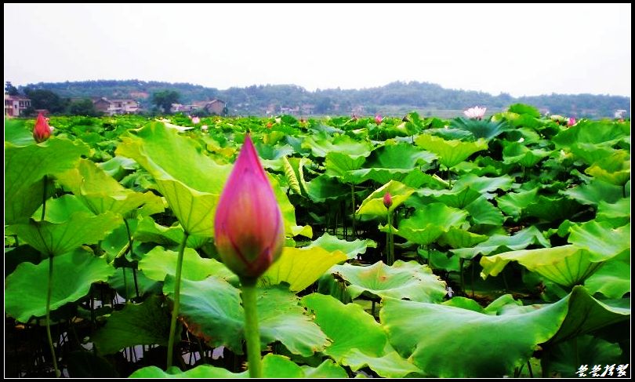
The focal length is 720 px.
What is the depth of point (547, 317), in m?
1.00
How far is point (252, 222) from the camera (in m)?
0.68
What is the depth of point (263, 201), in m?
0.69
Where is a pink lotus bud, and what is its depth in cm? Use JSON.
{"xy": [248, 218], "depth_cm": 68.2}
